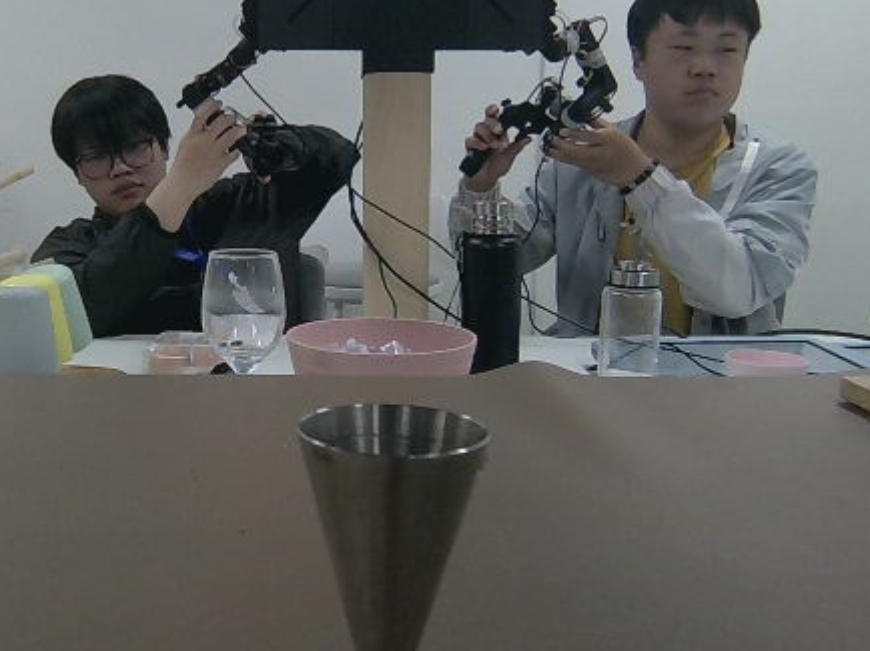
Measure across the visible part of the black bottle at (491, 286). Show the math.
True size: about 6.5 cm
Edges: (462, 286), (518, 286)
Size in the image = 518 - 462 = 56 px
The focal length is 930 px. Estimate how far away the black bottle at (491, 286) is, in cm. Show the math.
Depth = focal length * true size / size in the image = 930 * 6.5 / 56 = 107.9 cm
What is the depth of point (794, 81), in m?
2.64
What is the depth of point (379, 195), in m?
1.34
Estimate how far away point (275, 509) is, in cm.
48.3
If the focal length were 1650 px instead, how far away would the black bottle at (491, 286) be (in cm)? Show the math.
Depth = focal length * true size / size in the image = 1650 * 6.5 / 56 = 191.5 cm
